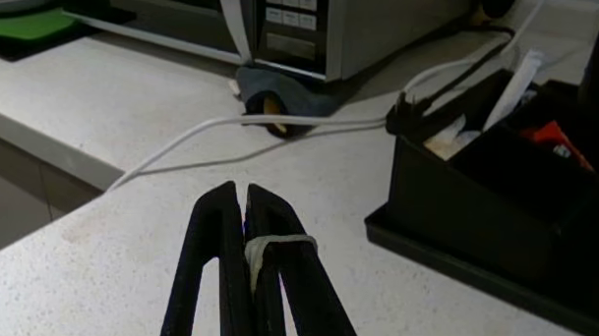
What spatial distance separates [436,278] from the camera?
1.571ft

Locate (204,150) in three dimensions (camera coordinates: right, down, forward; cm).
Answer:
(-9.6, -1.7, 64.0)

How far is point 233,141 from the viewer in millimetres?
656

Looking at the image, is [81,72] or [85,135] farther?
[81,72]

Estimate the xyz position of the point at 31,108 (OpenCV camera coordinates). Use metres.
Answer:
(-0.318, -0.073, 0.737)

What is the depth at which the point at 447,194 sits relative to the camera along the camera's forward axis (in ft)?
1.51

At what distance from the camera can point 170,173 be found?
1.975 feet

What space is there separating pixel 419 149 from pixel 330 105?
0.25 meters

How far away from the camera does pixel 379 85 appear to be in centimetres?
76.7

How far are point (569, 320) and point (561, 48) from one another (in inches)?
20.23

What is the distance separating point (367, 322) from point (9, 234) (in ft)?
2.27

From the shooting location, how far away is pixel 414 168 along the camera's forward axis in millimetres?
469

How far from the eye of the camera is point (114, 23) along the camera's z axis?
882 millimetres

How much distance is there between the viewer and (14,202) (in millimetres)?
864

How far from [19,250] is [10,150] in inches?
13.48

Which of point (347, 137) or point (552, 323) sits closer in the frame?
point (552, 323)

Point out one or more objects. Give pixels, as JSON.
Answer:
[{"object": "thin white string", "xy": [256, 254]}]

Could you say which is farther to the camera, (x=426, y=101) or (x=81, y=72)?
(x=81, y=72)
